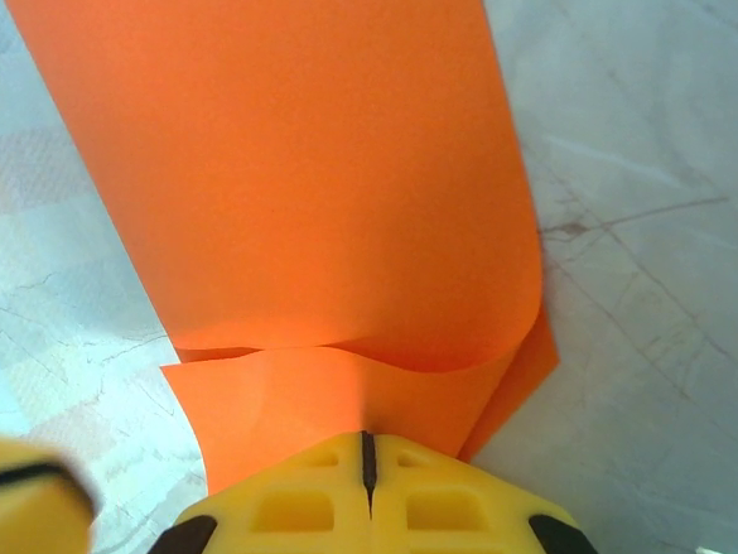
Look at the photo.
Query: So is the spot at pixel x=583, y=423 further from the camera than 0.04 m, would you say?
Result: yes
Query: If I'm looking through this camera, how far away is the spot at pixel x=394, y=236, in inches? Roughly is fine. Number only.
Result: 3
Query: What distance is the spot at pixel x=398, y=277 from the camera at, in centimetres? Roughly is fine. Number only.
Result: 7
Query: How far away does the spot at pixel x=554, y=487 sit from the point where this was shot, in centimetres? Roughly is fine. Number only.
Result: 7
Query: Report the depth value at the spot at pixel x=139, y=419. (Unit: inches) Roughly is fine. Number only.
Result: 6
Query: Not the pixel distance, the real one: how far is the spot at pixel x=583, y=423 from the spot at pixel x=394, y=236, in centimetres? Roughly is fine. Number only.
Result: 4
